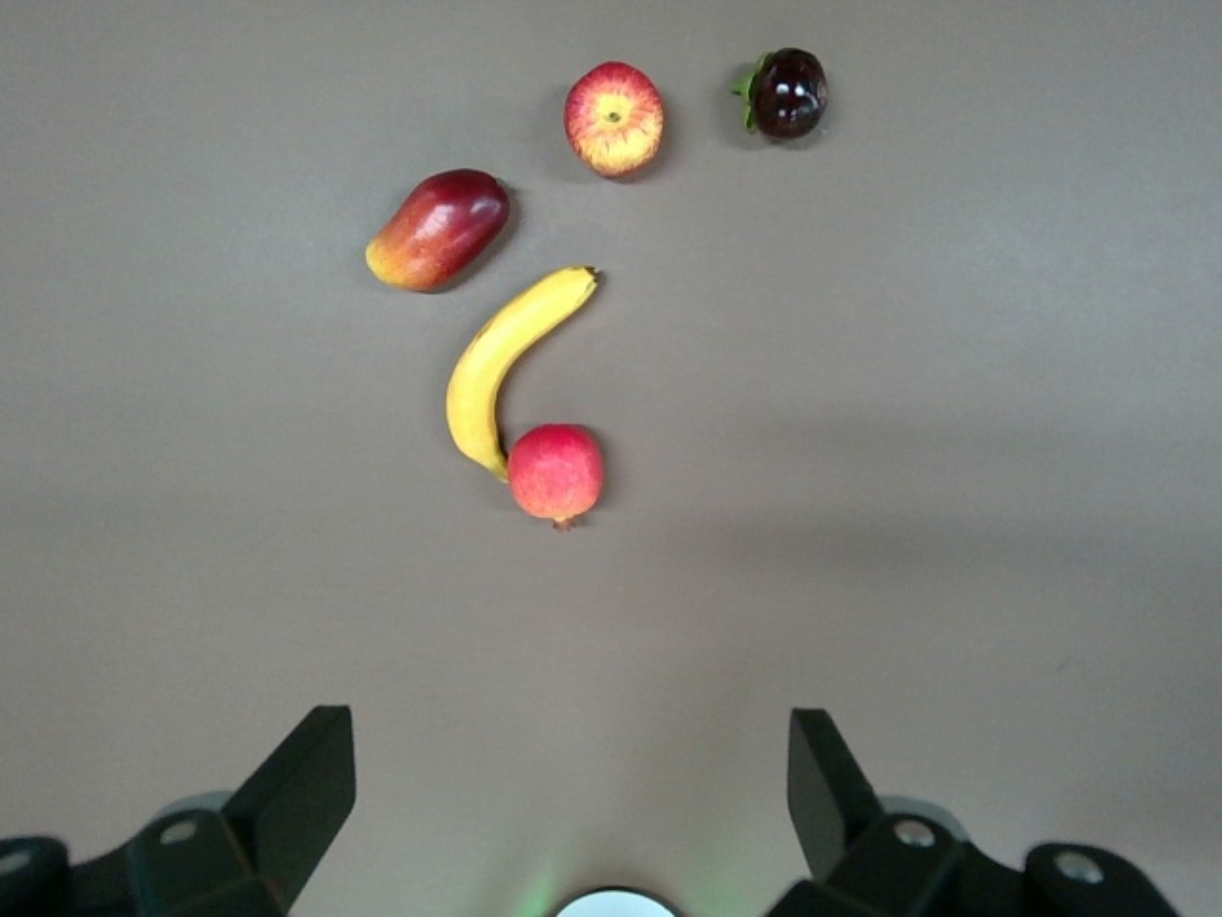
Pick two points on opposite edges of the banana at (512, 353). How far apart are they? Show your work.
Physical span: about 16.4 cm
Opposite edges: (466, 455), (550, 273)
Span in the image = sqrt((550 - 466)^2 + (455 - 273)^2) = 200 px
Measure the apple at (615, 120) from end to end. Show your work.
Physical span: about 7.3 cm
Opposite edges: (591, 71), (639, 167)
Span in the image = sqrt((639 - 591)^2 + (167 - 71)^2) = 107 px
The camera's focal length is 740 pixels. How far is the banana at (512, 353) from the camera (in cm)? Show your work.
Depth = focal length * physical span / span in the image = 740 * 16.4 / 200 = 60.7 cm
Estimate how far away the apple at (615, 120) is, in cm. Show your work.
Depth = focal length * physical span / span in the image = 740 * 7.3 / 107 = 50.5 cm
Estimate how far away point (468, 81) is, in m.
0.59
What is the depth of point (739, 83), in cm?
57.2
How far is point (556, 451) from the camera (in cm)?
57.6
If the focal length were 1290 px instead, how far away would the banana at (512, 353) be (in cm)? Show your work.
Depth = focal length * physical span / span in the image = 1290 * 16.4 / 200 = 105.8 cm
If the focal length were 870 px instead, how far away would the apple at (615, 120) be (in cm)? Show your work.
Depth = focal length * physical span / span in the image = 870 * 7.3 / 107 = 59.4 cm
